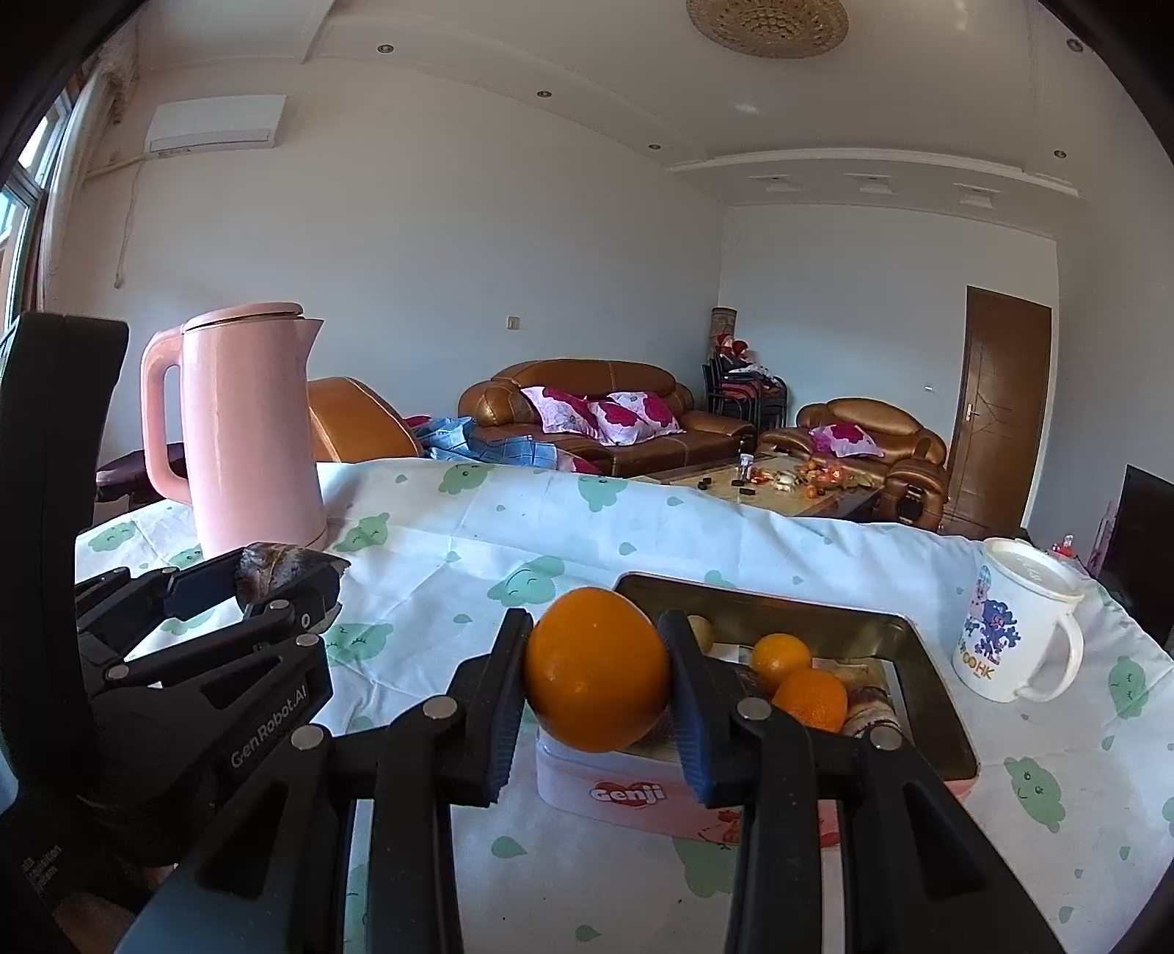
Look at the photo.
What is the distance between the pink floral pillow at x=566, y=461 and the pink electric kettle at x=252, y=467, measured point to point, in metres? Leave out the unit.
1.402
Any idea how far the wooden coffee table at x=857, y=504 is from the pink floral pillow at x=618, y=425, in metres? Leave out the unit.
1.485
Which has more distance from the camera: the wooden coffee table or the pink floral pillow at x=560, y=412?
pink floral pillow
